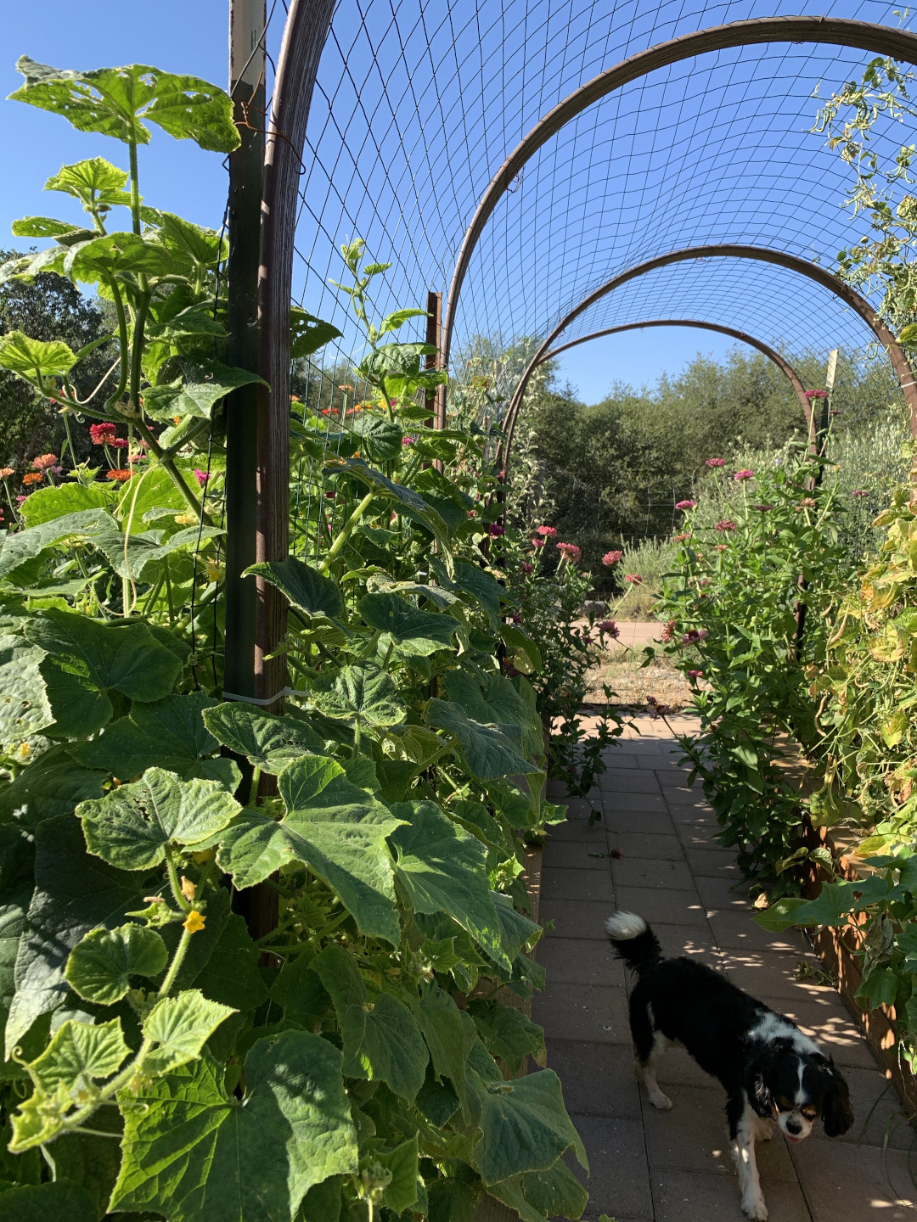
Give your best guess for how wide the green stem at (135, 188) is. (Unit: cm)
0.9 cm.
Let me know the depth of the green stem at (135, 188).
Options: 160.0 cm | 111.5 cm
111.5 cm
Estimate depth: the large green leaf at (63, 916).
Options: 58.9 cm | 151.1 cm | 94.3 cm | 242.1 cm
94.3 cm
